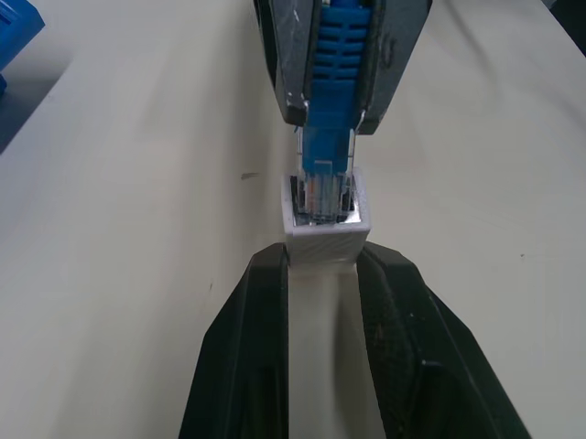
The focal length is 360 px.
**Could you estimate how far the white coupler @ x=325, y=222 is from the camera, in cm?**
8.6 cm

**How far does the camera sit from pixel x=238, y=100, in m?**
0.166 m

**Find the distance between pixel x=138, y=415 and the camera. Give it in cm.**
8.9 cm

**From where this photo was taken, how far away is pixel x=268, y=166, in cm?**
14.0 cm

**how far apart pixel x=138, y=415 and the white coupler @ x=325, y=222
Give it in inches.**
2.6 in

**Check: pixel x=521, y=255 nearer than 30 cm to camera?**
Yes

